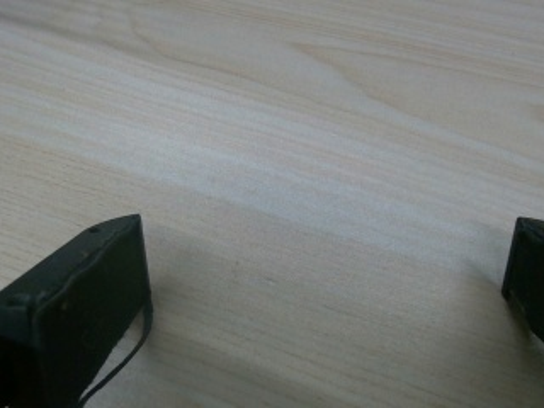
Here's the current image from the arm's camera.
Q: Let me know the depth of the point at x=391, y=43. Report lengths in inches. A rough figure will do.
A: 6
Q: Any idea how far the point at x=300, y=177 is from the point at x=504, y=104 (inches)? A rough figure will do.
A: 3
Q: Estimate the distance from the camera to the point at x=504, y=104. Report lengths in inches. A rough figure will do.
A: 5
